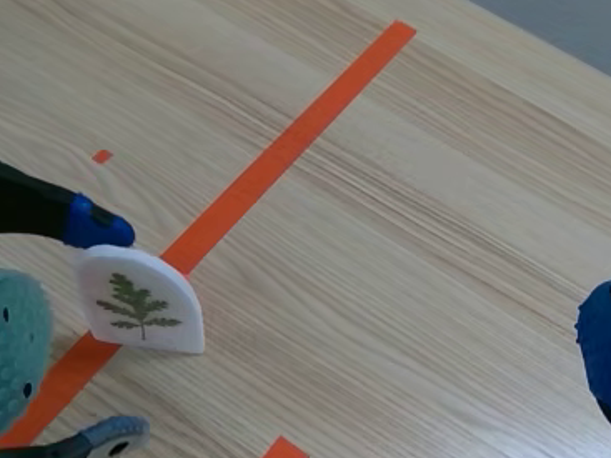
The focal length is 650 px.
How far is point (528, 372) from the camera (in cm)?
37.3
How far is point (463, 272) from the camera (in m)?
0.399
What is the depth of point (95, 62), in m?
0.432
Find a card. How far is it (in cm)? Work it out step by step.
Location: (139, 303)
Edges: (79, 292), (200, 305)
Span in pixels = √((200 − 79)² + (305 − 292)²) = 122 px
Actual span ≈ 5.5 cm
Distance = focal length × actual span ÷ span in pixels = 650 × 5.5 ÷ 122 = 29.3 cm
